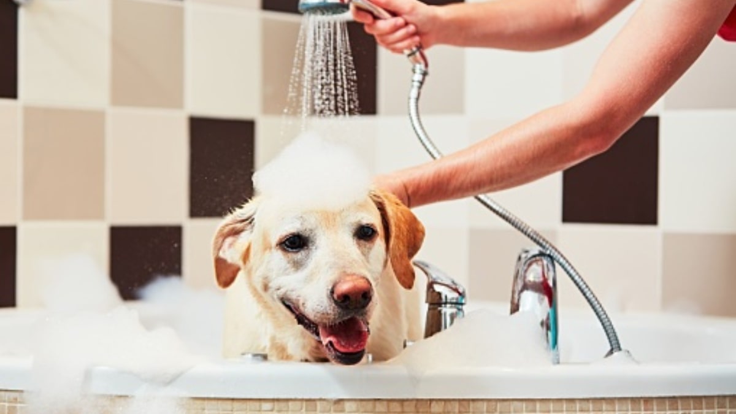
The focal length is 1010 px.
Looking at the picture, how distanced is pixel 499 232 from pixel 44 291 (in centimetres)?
88

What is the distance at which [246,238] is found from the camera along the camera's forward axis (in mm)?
1171

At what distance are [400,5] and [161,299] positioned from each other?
0.75 metres

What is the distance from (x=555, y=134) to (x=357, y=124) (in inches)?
12.8

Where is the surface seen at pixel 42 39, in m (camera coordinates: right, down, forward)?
(-0.58, -0.30, 1.80)

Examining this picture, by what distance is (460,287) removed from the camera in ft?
4.26

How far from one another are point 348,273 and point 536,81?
40.9 inches

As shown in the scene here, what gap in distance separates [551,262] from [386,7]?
0.43 m

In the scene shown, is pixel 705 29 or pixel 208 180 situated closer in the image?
pixel 705 29

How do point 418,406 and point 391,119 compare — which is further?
point 391,119

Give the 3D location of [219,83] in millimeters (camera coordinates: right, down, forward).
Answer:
(-284, -238, 1937)

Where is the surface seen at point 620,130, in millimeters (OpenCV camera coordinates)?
(332, -100, 1326)

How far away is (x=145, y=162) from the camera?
1.90 metres

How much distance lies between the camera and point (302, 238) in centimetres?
111

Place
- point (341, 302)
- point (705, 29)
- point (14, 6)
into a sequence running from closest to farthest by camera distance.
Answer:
point (341, 302) → point (705, 29) → point (14, 6)

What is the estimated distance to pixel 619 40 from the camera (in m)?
1.31

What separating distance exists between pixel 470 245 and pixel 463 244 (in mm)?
15

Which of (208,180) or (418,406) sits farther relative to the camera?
(208,180)

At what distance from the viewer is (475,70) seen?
6.69 feet

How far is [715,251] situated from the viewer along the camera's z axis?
1.86 m

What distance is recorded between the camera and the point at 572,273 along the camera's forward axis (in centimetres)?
138

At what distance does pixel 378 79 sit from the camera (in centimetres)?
190

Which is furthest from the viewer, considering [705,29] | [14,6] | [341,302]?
[14,6]
